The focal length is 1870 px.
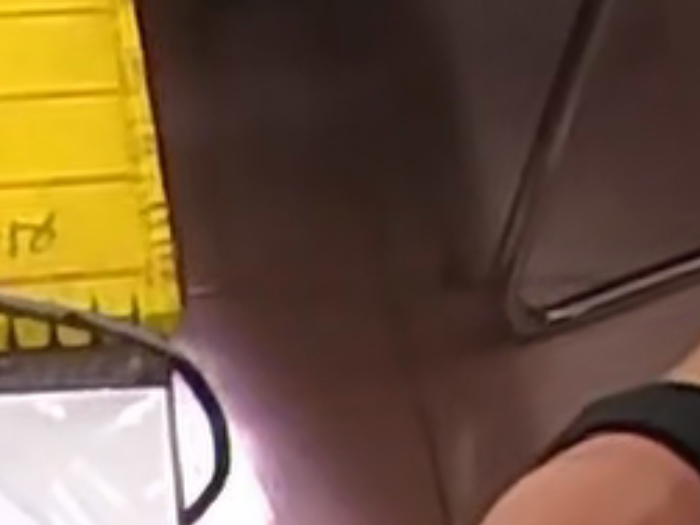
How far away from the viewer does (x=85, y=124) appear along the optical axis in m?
0.571

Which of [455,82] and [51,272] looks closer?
[51,272]

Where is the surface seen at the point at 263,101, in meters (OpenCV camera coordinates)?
(-0.068, -0.126, 1.488)

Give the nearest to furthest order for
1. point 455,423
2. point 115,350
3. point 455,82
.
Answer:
1. point 115,350
2. point 455,423
3. point 455,82

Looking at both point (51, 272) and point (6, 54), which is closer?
point (51, 272)

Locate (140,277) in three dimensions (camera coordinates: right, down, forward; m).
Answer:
(-0.058, 0.004, 0.530)

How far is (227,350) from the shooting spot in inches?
53.32

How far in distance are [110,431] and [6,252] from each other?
0.063m

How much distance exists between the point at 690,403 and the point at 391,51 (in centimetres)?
120.9

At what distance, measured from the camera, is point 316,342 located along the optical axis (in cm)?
137.8

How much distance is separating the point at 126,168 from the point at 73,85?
0.129 feet

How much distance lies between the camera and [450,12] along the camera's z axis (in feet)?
5.201

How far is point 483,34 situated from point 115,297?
108.1 centimetres

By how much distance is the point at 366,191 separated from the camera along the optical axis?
1463 millimetres

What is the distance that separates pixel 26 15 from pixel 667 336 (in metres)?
0.885

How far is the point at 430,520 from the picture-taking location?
1306 mm

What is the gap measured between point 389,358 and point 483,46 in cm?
32.1

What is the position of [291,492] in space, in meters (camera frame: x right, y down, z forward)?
(-0.040, 0.159, 1.297)

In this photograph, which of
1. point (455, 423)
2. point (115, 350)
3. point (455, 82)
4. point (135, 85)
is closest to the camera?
point (115, 350)

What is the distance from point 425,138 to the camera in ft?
4.919

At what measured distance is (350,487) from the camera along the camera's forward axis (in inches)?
51.52

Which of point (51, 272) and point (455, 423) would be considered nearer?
point (51, 272)

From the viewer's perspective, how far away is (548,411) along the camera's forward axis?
1.365 metres
